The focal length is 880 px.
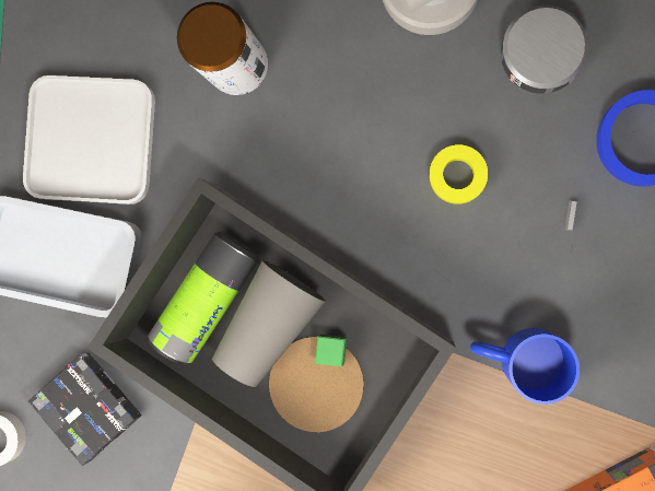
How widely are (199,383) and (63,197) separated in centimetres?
24.5

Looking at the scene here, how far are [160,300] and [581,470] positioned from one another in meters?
0.47

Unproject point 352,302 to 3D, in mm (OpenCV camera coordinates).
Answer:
(26, 59, 918)

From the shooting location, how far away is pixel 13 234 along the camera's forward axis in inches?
37.85

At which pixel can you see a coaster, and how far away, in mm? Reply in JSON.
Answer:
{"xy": [315, 388], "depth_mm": 916}

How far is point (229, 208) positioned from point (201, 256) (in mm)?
65

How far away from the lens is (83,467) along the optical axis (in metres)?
0.95

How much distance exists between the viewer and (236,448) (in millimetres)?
855

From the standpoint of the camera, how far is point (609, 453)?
88.8 cm

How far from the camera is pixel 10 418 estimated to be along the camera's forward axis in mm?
947

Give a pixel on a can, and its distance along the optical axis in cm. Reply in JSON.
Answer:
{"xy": [544, 49], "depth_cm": 87.1}

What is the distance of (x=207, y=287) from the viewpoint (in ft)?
2.89

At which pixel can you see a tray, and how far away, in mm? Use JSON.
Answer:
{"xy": [56, 256], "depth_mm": 956}

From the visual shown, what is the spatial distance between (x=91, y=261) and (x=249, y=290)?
196mm

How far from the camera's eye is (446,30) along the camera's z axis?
0.91 m

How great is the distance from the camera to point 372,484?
91.5 centimetres

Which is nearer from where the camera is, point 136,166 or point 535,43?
point 535,43

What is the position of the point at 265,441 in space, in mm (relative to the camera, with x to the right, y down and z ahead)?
(-63, 199, 897)
